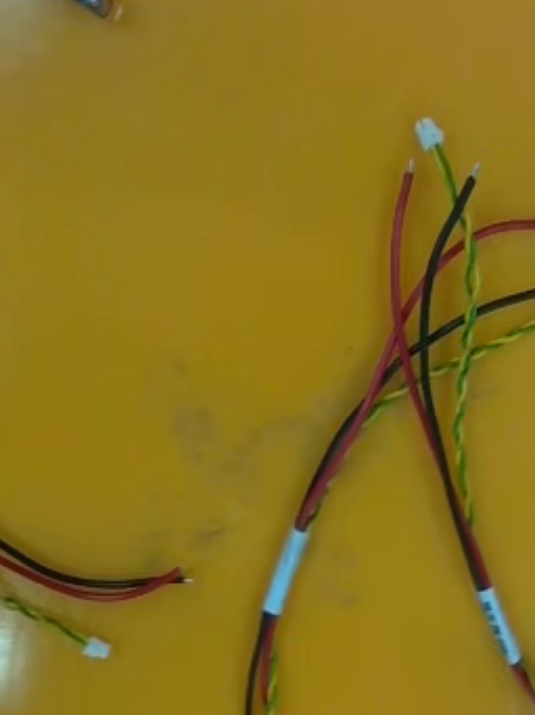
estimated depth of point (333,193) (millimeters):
181
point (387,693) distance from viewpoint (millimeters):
210
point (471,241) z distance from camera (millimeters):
175
